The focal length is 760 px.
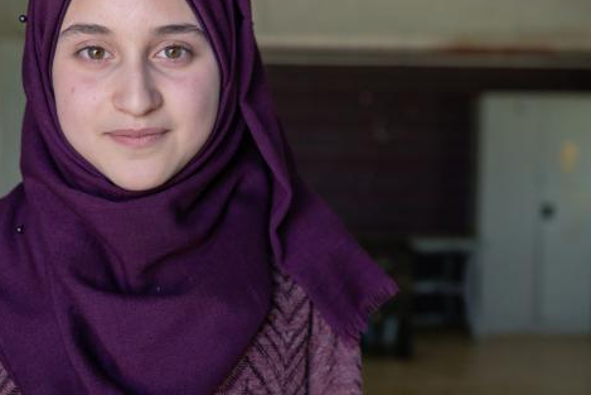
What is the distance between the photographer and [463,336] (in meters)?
6.31

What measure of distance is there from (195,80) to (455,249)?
5355 mm

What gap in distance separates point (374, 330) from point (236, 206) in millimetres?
4770

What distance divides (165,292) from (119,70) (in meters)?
0.30

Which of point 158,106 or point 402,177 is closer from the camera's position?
point 158,106

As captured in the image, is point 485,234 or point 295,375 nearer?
point 295,375

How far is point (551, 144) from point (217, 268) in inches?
218

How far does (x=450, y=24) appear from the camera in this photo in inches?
240

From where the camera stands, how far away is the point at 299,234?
112 cm

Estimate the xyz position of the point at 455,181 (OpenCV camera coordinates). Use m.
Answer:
(1.41, -0.14, 6.70)

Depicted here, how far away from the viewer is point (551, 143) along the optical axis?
6.11 meters

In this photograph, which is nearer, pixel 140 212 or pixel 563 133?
pixel 140 212

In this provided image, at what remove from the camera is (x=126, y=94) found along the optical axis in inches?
35.9

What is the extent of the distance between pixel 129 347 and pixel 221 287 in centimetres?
14

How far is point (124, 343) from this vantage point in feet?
3.24

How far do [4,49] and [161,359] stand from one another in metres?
5.80

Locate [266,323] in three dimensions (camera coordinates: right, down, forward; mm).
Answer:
(-41, 179, 1081)

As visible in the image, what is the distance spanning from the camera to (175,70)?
3.13ft

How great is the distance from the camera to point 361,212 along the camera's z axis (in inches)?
265

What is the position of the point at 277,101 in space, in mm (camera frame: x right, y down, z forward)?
(-152, -828, 6573)

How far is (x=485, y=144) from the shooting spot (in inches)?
241
